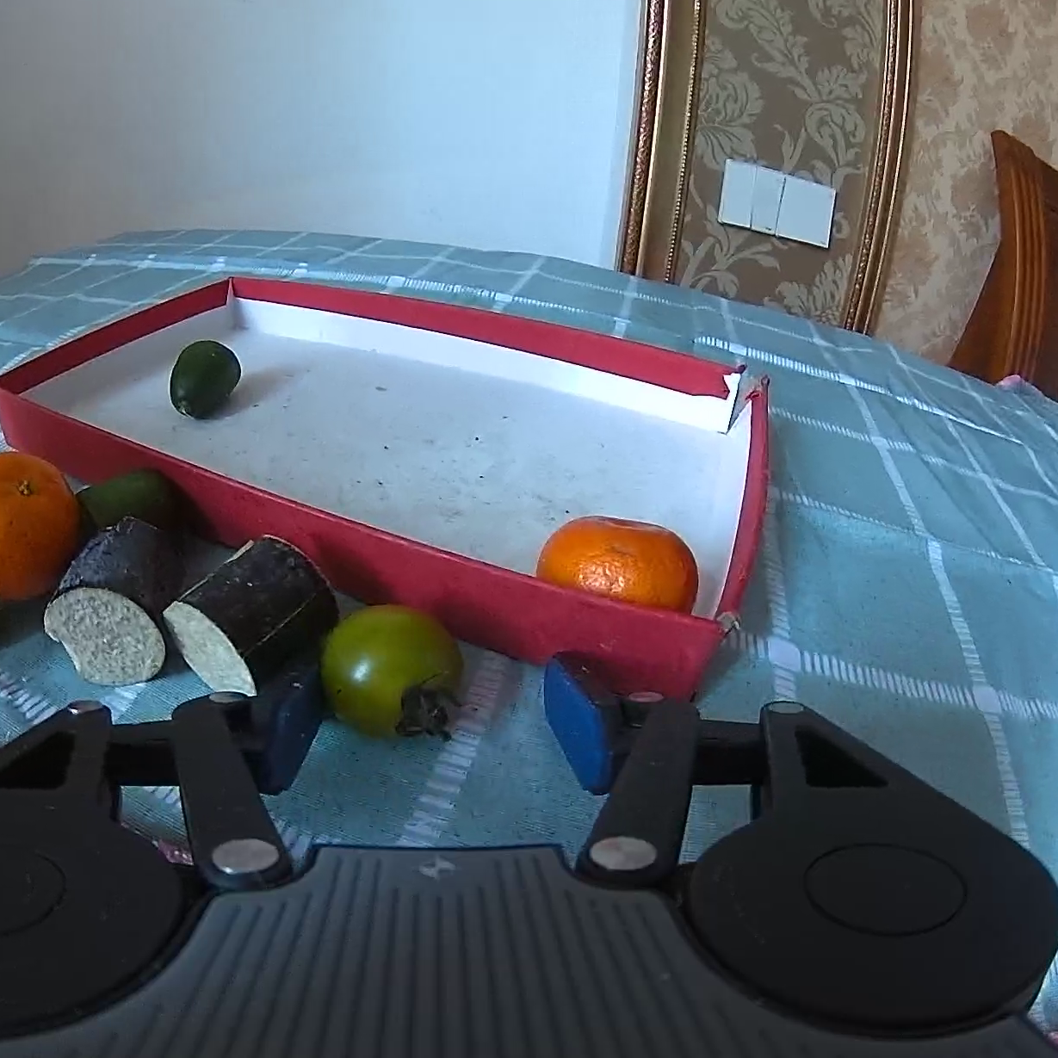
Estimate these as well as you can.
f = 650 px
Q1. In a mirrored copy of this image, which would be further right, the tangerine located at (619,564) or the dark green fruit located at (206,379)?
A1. the dark green fruit

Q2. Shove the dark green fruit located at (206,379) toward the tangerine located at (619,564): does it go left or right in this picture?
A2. right

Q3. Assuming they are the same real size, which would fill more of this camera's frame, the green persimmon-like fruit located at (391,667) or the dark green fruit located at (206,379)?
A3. the green persimmon-like fruit

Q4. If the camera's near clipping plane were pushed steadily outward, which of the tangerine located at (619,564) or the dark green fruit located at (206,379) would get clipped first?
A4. the tangerine

